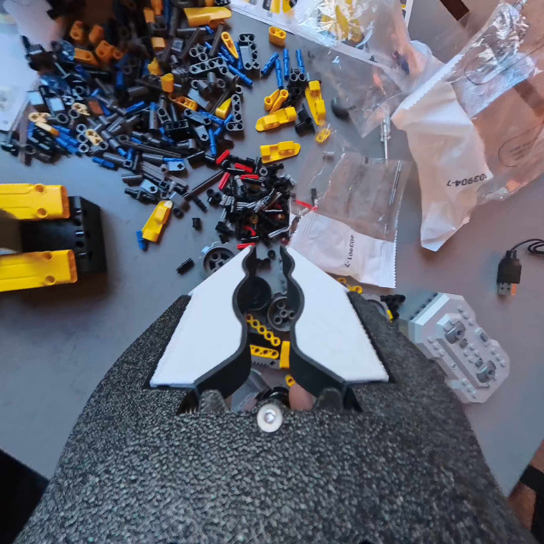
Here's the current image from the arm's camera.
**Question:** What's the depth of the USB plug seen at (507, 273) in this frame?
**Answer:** ~23.9 centimeters

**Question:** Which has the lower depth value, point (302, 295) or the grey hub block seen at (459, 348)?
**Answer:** point (302, 295)

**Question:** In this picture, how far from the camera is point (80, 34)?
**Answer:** ~18.4 centimeters

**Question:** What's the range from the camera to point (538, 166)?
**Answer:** ~23.5 centimeters

